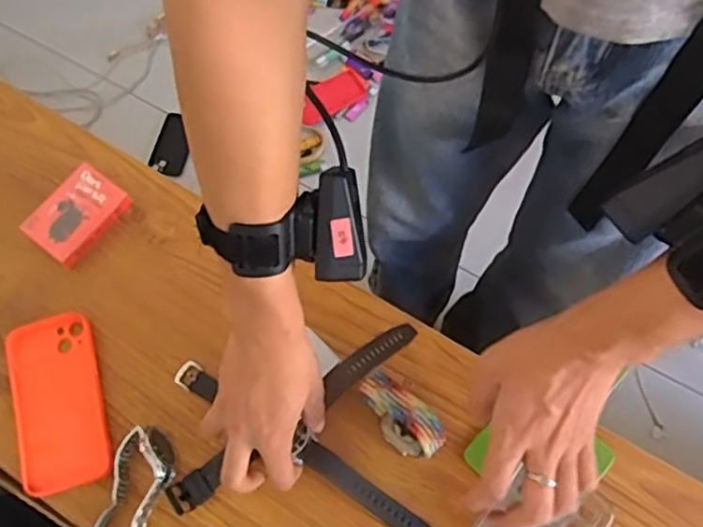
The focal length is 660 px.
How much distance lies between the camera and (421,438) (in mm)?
520

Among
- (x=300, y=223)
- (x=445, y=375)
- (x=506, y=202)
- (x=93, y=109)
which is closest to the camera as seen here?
(x=300, y=223)

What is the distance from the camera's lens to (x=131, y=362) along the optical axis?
583 mm

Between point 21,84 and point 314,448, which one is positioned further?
point 21,84

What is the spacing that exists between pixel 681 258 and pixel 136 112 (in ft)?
4.293

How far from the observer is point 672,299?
39.3 cm

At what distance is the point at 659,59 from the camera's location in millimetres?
450

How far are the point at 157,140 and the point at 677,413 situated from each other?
115.1cm

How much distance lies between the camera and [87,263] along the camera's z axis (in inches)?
24.44

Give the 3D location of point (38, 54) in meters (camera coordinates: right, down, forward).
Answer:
(-0.755, -0.504, 1.555)

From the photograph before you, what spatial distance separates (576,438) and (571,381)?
0.138 ft

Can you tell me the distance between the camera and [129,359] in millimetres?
584

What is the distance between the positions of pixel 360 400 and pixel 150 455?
0.177 m

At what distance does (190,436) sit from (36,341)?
172 mm

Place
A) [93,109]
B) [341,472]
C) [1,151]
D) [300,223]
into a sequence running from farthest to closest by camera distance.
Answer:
[93,109]
[1,151]
[341,472]
[300,223]

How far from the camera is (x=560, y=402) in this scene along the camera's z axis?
0.440 meters

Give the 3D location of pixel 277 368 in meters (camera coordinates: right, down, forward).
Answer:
(-0.051, 0.072, 0.451)

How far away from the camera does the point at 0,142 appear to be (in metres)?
0.680

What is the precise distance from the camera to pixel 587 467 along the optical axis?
0.456 metres

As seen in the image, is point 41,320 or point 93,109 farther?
point 93,109

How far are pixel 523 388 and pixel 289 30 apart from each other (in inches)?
10.64

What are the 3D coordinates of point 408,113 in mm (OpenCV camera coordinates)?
(55, -146, 653)

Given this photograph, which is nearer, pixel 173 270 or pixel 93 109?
pixel 173 270
